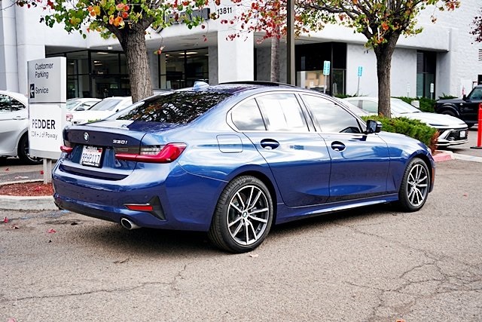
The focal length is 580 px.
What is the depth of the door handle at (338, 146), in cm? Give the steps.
Endpoints: (330, 146), (345, 146)
Physical size ≈ 14.2 cm
Size in the image = 345 − 330 = 15 px
Depth = focal length × physical size ÷ size in the image = 580 × 14.2 ÷ 15 = 549.1 cm
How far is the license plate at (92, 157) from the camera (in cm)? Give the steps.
Endpoints: (81, 154), (101, 158)
Physical size ≈ 16.3 cm
Size in the image = √((101 − 81)² + (158 − 154)²) = 20 px
Depth = focal length × physical size ÷ size in the image = 580 × 16.3 ÷ 20 = 472.7 cm
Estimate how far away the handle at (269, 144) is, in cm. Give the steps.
Endpoints: (260, 144), (279, 144)
Physical size ≈ 16.1 cm
Size in the image = 279 − 260 = 19 px
Depth = focal length × physical size ÷ size in the image = 580 × 16.1 ÷ 19 = 491.5 cm
